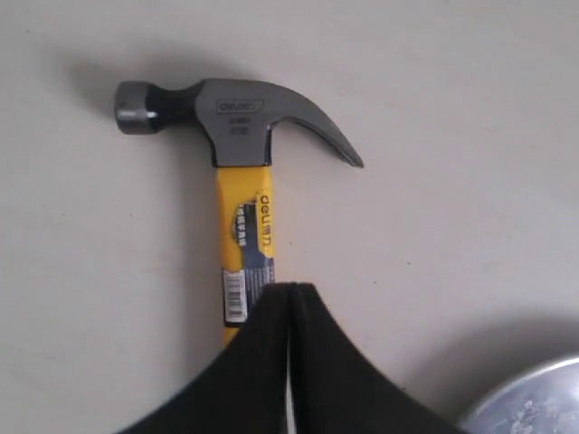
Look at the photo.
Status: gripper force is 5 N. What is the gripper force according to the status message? The gripper force is 5 N.
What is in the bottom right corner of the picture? It is a round, shiny silver metal object that is partly cut off by the edge of the picture.
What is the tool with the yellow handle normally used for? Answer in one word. Nailing
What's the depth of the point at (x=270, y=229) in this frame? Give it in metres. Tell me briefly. About 0.199 m from the camera.
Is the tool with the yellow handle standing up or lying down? It is lying down flat on the pale surface.
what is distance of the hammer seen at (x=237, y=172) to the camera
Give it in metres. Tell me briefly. About 0.193 m from the camera.
